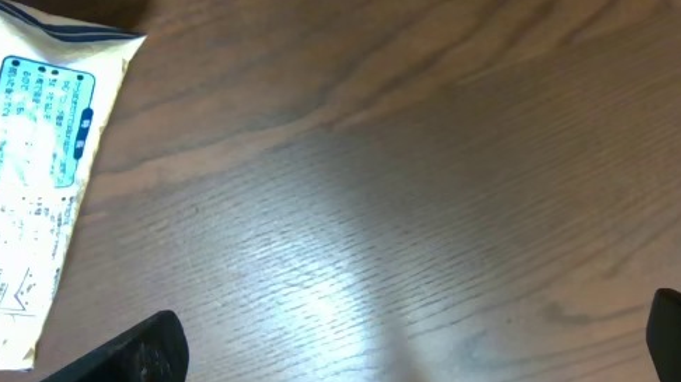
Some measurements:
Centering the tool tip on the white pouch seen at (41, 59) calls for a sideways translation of 15.8 centimeters left.
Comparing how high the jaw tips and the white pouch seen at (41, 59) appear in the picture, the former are lower.
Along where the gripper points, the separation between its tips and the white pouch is 12.5 centimeters.
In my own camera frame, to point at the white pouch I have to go up.
